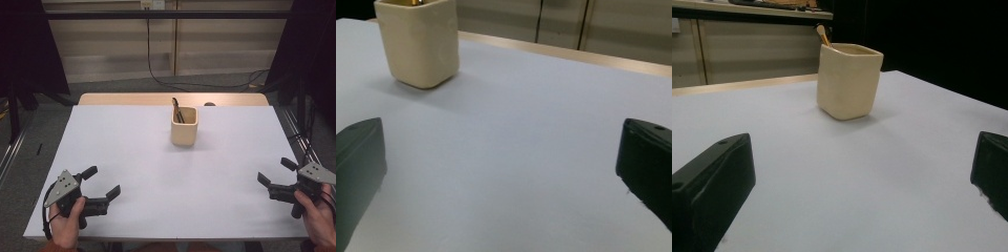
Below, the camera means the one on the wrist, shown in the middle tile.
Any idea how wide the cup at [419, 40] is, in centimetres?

9.7 cm

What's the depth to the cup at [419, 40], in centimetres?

30.5 cm

